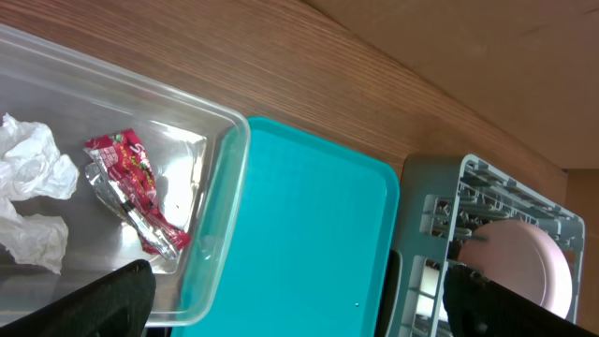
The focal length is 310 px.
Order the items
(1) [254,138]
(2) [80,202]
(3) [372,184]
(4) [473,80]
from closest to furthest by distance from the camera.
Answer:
(2) [80,202]
(1) [254,138]
(3) [372,184]
(4) [473,80]

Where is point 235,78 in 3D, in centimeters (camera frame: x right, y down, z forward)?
(-8.2, -11.5, 38.5)

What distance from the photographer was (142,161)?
311mm

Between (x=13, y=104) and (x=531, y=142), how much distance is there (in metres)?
0.952

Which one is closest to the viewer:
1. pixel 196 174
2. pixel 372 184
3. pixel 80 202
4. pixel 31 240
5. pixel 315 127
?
pixel 31 240

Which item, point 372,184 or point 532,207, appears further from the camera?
point 532,207

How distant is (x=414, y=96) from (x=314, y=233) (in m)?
0.321

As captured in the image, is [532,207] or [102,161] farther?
[532,207]

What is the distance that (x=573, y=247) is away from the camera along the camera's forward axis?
0.685m

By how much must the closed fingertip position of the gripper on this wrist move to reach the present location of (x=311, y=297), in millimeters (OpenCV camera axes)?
(16, 149, 338)

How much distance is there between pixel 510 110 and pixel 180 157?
627mm

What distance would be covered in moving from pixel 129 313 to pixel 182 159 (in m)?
0.280

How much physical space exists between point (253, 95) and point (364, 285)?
33.9 centimetres

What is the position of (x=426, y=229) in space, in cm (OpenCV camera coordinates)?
(19.5, 9.4, 46.9)

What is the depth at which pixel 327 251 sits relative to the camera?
17.68 inches

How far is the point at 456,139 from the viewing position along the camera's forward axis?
0.625 m

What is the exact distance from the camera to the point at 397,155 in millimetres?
535

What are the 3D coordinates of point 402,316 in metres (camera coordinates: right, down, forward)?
(0.155, 0.223, 0.457)

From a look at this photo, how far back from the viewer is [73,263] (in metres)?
0.291

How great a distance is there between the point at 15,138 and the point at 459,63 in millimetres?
573

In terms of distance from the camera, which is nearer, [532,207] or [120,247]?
[120,247]

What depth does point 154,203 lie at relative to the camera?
312mm

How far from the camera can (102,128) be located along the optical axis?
0.305m

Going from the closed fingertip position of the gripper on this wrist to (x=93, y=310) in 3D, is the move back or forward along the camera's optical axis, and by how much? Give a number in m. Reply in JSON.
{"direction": "back", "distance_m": 0.027}

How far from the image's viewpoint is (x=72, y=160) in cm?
29.2

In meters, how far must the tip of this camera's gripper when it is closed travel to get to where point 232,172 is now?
0.208

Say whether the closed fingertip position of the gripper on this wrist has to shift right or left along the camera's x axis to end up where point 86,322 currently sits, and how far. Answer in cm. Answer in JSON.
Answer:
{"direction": "left", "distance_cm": 4.6}
